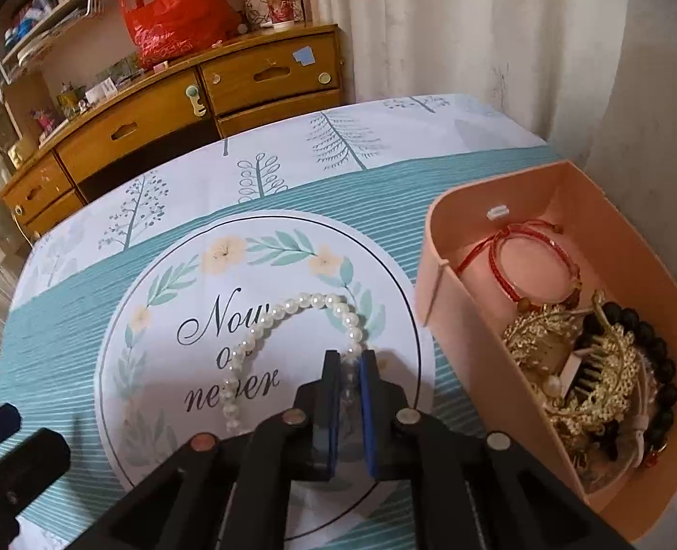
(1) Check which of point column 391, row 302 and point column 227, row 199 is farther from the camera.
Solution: point column 227, row 199
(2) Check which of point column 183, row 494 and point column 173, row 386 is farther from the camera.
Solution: point column 173, row 386
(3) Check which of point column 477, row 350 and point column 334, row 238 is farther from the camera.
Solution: point column 334, row 238
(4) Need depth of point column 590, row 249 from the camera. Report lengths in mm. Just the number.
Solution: 139
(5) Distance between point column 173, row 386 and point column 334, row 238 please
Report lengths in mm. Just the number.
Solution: 127
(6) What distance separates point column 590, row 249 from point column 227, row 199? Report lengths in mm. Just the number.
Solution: 265
